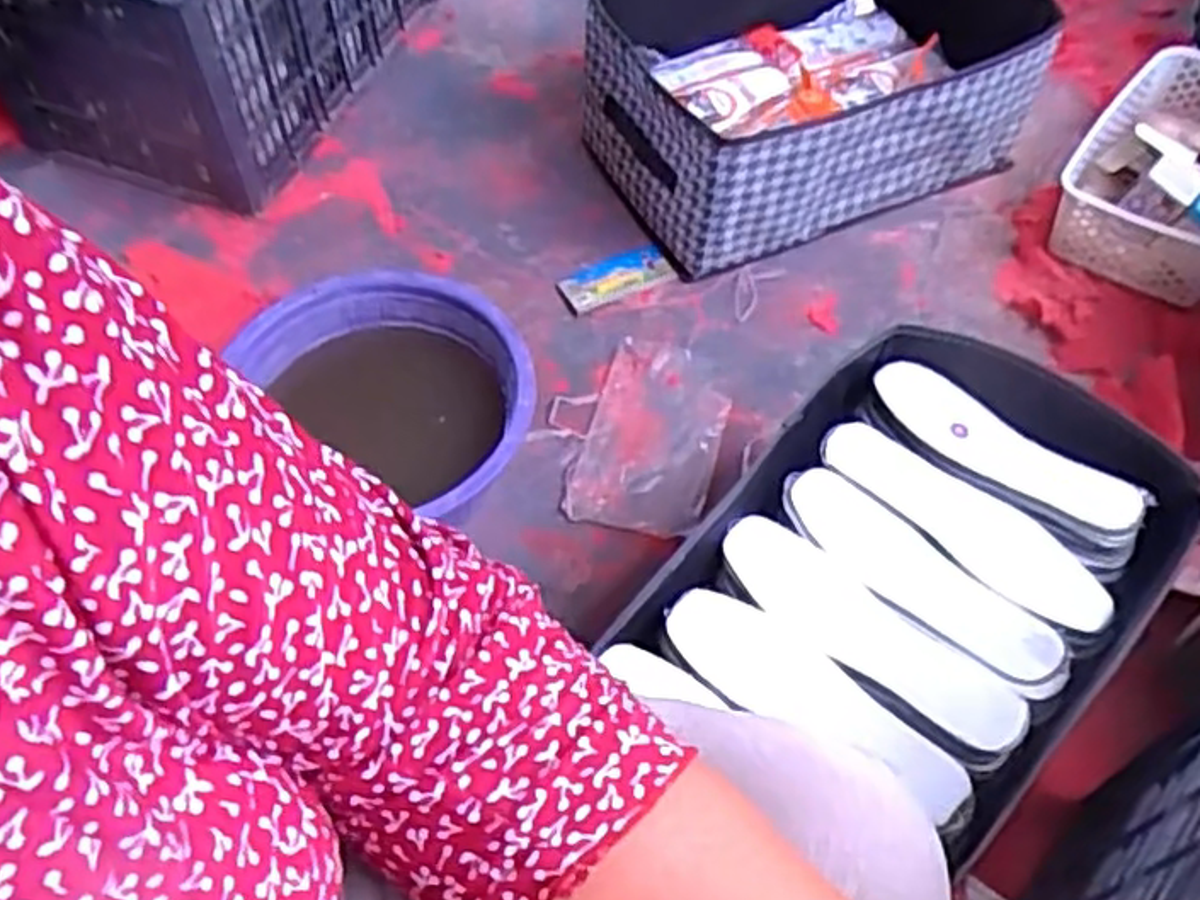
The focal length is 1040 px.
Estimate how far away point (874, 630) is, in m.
0.723
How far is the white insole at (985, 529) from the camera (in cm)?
79.7
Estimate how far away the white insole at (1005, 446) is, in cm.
82.3
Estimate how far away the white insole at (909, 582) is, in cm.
78.4
